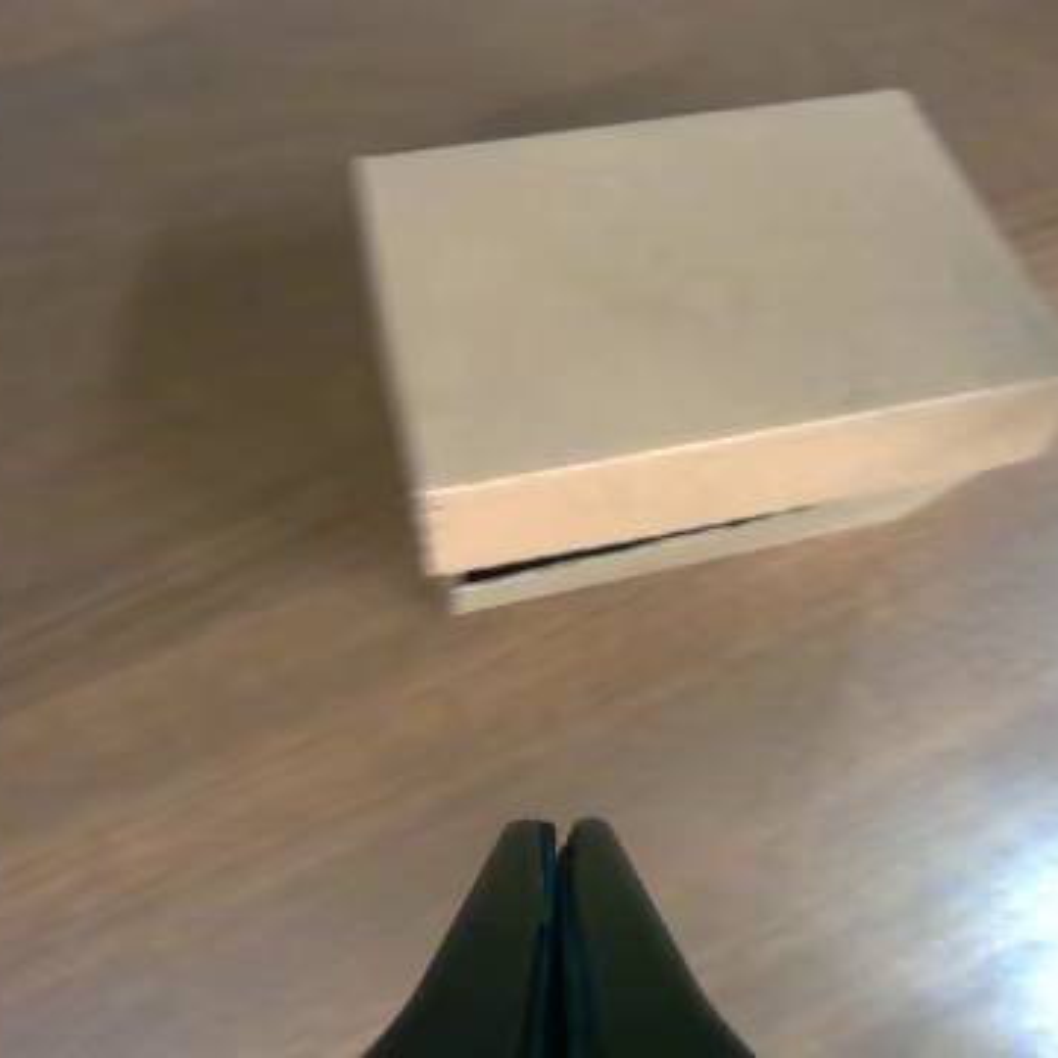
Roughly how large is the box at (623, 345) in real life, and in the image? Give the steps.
Real span ≈ 19.6 cm
Opposite edges: (392, 388), (1023, 273)
Span in the image = √((1023 − 392)² + (388 − 273)²) = 641 px
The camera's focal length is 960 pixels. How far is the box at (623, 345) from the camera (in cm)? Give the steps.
Distance = focal length × real span / span in the image = 960 × 19.6 / 641 = 29.4 cm
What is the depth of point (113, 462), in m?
0.382
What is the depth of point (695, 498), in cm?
27.6
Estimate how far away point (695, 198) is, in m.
0.306
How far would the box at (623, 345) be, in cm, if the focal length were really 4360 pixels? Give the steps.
Distance = focal length × real span / span in the image = 4360 × 19.6 / 641 = 133.3 cm
